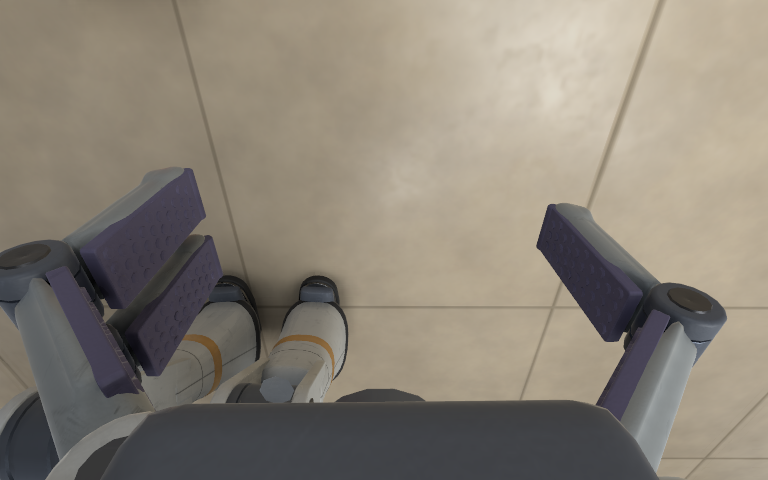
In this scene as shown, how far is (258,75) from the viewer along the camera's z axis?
493 mm

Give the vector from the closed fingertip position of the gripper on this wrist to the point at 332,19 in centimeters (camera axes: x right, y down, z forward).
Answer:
(-6.2, -27.2, 32.5)

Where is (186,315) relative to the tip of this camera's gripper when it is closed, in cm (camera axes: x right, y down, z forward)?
(-6.1, 3.0, -1.7)

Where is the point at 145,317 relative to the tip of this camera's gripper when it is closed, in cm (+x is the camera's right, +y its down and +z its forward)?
(-6.2, 2.6, -3.5)

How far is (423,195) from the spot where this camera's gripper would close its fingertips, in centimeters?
47.0

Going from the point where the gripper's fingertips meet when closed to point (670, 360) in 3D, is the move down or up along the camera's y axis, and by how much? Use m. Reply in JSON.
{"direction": "down", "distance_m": 0.030}

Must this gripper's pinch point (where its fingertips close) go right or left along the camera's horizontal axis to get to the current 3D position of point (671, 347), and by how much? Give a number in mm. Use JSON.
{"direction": "right", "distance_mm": 62}

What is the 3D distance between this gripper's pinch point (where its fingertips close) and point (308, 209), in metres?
0.492

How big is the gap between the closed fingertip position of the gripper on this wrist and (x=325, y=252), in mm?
534

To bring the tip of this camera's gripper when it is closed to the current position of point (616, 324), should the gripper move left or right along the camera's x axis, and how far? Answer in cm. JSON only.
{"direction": "right", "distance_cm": 6.3}

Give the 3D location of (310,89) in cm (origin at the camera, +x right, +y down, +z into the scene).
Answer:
(-10.2, -20.8, 50.3)

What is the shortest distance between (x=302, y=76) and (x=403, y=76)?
13.7 centimetres

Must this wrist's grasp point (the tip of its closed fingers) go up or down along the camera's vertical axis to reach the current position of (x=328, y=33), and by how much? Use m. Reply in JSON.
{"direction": "up", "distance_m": 0.259}

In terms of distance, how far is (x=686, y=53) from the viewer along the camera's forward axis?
18.85 inches

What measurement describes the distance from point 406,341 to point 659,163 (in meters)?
0.554

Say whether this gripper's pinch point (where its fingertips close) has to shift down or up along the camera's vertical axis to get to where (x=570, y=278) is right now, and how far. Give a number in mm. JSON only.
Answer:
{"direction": "down", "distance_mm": 18}

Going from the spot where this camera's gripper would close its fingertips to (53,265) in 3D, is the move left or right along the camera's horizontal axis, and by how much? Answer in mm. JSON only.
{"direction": "left", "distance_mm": 65}

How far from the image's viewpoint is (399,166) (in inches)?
22.25

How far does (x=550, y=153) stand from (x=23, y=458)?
688 millimetres

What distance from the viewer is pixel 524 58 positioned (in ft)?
1.581
